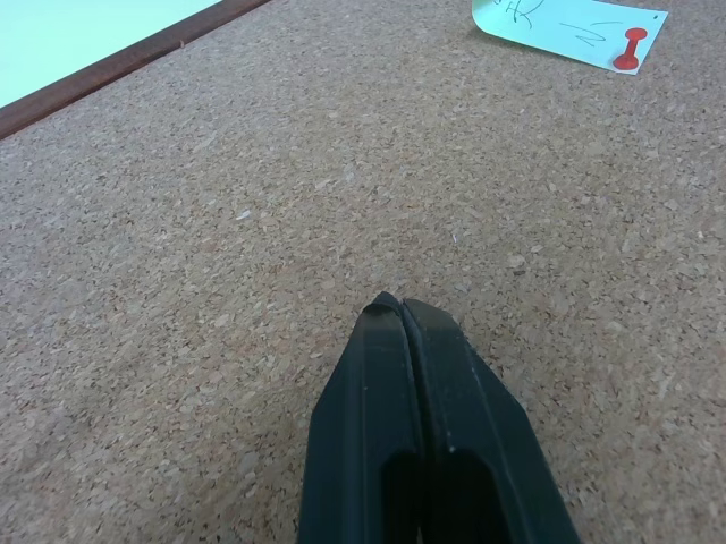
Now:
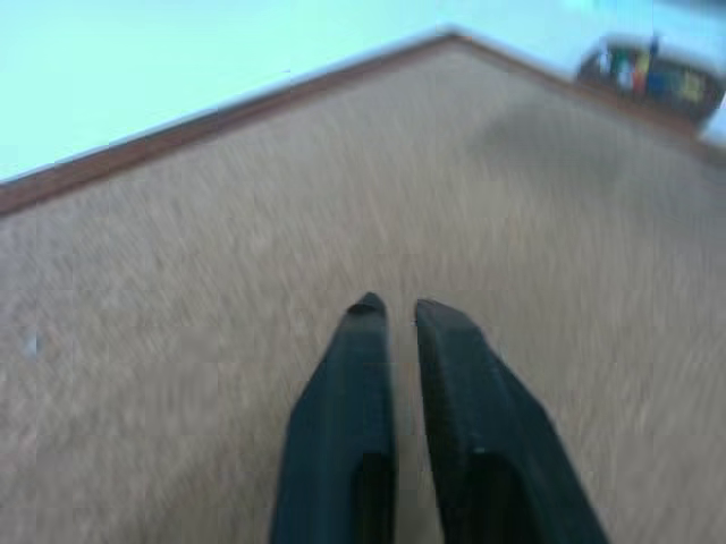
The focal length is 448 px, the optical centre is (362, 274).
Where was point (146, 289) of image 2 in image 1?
[101, 206]
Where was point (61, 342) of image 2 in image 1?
[20, 265]
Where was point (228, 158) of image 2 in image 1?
[179, 77]
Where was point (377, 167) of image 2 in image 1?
[333, 57]
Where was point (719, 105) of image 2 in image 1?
out of view
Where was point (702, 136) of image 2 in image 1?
out of view
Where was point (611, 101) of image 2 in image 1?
out of view
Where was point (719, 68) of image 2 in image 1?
out of view
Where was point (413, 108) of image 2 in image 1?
out of view
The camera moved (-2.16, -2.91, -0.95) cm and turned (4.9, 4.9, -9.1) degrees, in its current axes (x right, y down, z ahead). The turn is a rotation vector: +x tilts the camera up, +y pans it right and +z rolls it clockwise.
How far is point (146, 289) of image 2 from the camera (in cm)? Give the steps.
Match in image 1: (101, 206)
Lens distortion: small
With the camera's turn undone = (101, 206) rotated by (-4.9, -4.9, 9.1) degrees = (63, 197)
Disparity in y = 197 - 289 = -92 px
Pixels from centre = 197 - 274 = -77 px
Depth = (focal length * move down - pixels from centre * move ahead) / disparity = (448 * (-2.91) - (-77) * (-0.95)) / (-92) = (-1303.68 - 73.15) / (-92) = -1376.83 / (-92) = 15.0 cm
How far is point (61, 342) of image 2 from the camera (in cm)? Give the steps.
Match in image 1: (20, 265)
Lens distortion: small
With the camera's turn undone = (20, 265) rotated by (-4.9, -4.9, 9.1) degrees = (-40, 243)
Disparity in x = -40 - 61 = -101 px
Pixels from centre = -40 - 362 = -402 px
Depth = (focal length * move right - pixels from centre * move ahead) / disparity = (448 * (-2.16) - (-402) * (-0.95)) / (-101) = (-967.68 - 381.9) / (-101) = -1349.58 / (-101) = 13.4 cm
